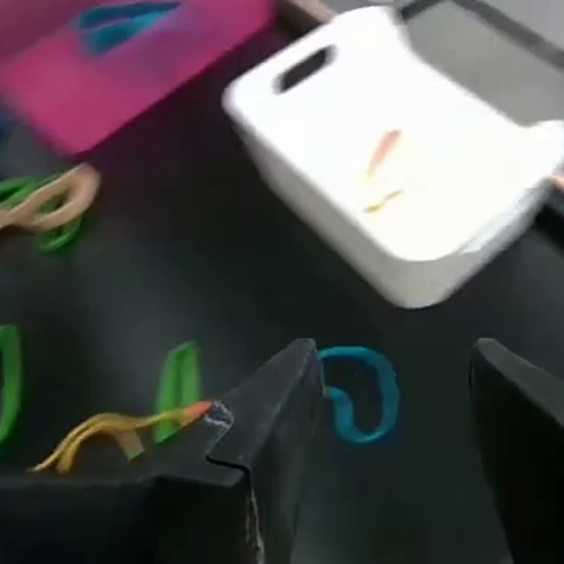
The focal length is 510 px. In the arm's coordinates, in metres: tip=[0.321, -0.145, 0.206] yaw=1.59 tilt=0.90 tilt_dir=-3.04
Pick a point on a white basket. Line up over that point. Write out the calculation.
White basket: pixel (420, 213)
Where the gripper would land: (411, 500)
Offset right in the picture ≈ 0.017 m
Offset up in the picture ≈ 0.192 m
Picture right, in the arm's axes = (cos(yaw), sin(yaw)) = (cos(1.59), sin(1.59)) = (-0.019, 1.000)
Picture up, in the arm's axes = (-sin(yaw), cos(yaw)) = (-1.000, -0.019)
Move = offset right × picture right + offset up × picture up = 0.017 × (-0.019, 1.000) + 0.192 × (-1.000, -0.019) = (-0.192, 0.013) m
Goal = tip + move = (0.321, -0.145) + (-0.192, 0.013) = (0.129, -0.132) m
Length of the move = √((-0.192)² + 0.013²) = 0.192 m
Lined up before moving (within 0.02 m)? 0.192 ≥ 0.02, so no
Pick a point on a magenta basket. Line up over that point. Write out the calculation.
Magenta basket: pixel (79, 93)
Where the gripper would land: (411, 500)
Offset right in the picture ≈ -0.243 m
Offset up in the picture ≈ 0.285 m
Picture right, in the arm's axes = (cos(yaw), sin(yaw)) = (cos(1.59), sin(1.59)) = (-0.019, 1.000)
Picture up, in the arm's axes = (-sin(yaw), cos(yaw)) = (-1.000, -0.019)
Move = offset right × picture right + offset up × picture up = -0.243 × (-0.019, 1.000) + 0.285 × (-1.000, -0.019) = (-0.280, -0.248) m
Goal = tip + move = (0.321, -0.145) + (-0.280, -0.248) = (0.041, -0.393) m
Length of the move = √((-0.280)² + (-0.248)²) = 0.374 m
Lined up before moving (within 0.02 m)? 0.374 ≥ 0.02, so no
